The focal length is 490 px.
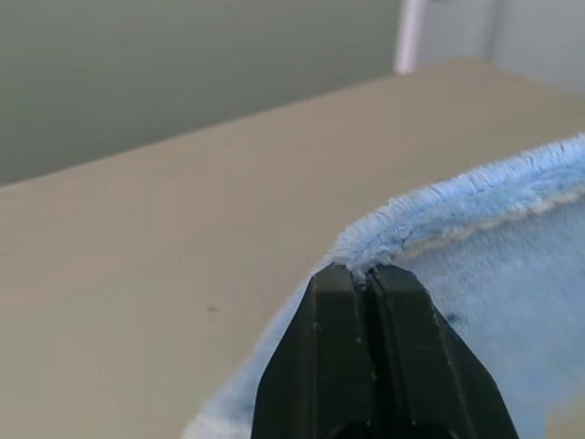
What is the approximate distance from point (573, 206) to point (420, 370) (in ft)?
0.21

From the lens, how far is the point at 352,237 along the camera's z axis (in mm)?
94

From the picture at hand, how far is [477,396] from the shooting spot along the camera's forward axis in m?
0.06

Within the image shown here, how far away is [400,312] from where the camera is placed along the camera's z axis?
2.92 inches

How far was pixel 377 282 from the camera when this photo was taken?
85 millimetres

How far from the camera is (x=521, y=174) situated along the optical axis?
0.10 m

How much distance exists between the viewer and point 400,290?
79mm

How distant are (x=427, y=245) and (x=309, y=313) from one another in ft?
0.12

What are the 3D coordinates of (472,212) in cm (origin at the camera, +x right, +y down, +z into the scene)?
(3.7, -0.1, 9.8)

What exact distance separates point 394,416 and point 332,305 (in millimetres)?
20

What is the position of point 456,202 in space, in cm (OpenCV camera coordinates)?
(3.4, -0.3, 9.8)

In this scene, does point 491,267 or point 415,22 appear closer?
point 491,267

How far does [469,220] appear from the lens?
9.8 cm

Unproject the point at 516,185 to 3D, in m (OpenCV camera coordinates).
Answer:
(0.046, -0.007, 0.097)

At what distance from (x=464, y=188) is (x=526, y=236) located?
0.02 m

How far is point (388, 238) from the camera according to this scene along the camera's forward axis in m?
0.10

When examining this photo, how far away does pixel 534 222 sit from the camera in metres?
0.10
